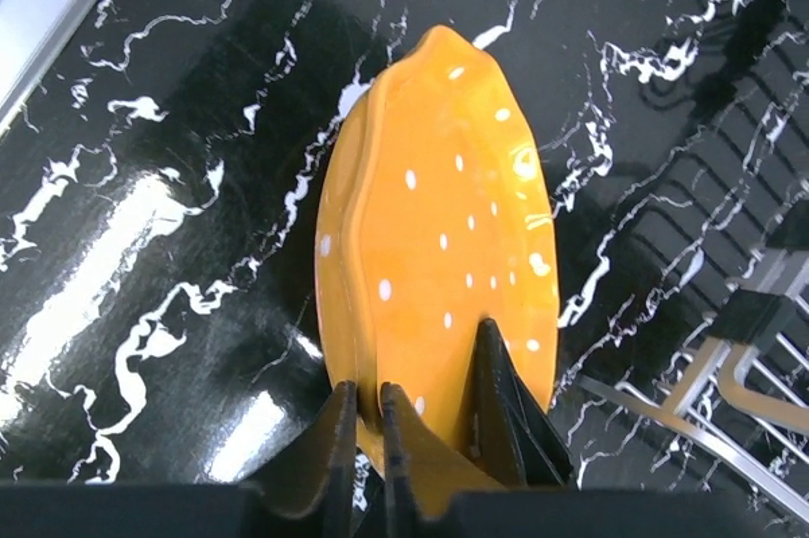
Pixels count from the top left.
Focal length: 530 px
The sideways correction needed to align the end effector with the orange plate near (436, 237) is 2 centimeters to the right.
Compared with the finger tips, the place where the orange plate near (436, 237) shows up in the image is higher.
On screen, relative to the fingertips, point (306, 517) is lower.
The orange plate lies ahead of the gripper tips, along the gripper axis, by 6 centimeters.
